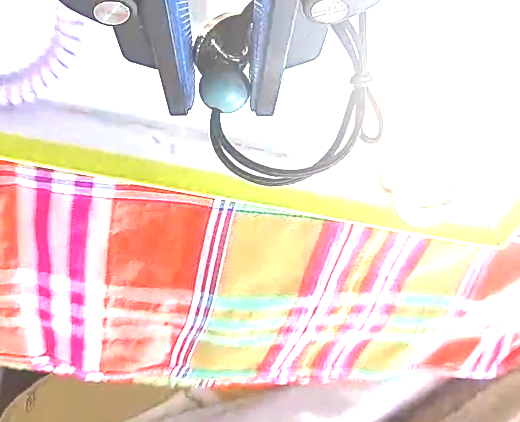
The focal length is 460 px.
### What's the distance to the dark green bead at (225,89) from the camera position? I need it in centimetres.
11.3 cm.

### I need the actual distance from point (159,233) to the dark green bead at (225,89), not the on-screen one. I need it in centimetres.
9.8 cm.

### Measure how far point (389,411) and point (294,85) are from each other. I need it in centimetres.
38.0 cm.

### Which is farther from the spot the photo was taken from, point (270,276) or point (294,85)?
Point (270,276).

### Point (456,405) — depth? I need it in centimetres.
42.1 cm.

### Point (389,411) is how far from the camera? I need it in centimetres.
42.7 cm.

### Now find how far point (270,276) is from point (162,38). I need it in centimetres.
15.0 cm.

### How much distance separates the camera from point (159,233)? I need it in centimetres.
19.6 cm.

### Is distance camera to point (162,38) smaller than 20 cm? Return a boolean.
True

